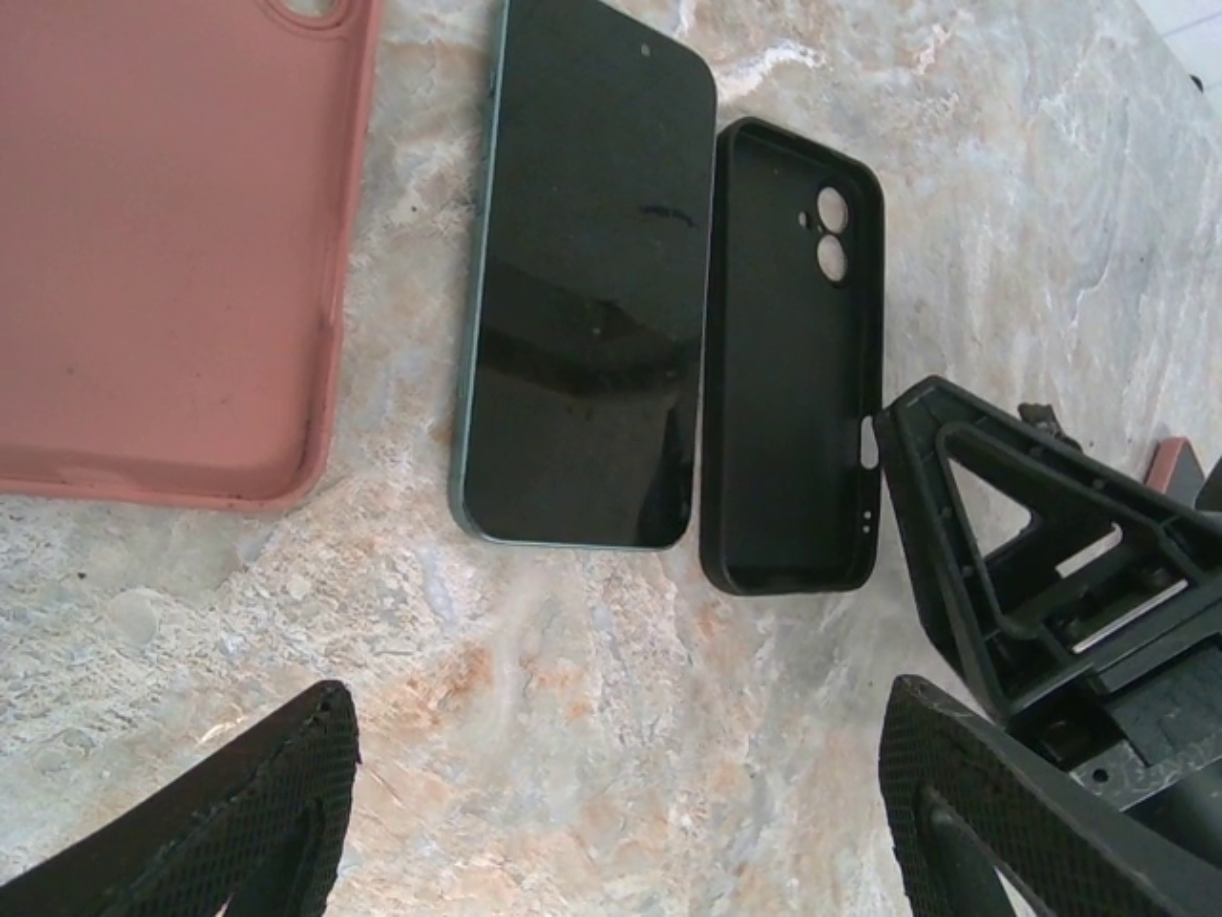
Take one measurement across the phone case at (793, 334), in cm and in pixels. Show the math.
Real size ≈ 15.2 cm
Endpoints: (788, 592), (797, 137)
Size in the image = √((797 - 788)² + (592 - 137)²) = 455 px
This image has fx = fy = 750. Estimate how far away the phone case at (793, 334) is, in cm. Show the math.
Depth = focal length × real size / size in the image = 750 × 15.2 / 455 = 25.1 cm
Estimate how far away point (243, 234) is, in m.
0.157
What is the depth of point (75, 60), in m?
0.141
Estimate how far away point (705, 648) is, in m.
0.225
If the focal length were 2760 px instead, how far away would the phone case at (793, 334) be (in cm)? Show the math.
Depth = focal length × real size / size in the image = 2760 × 15.2 / 455 = 92.2 cm
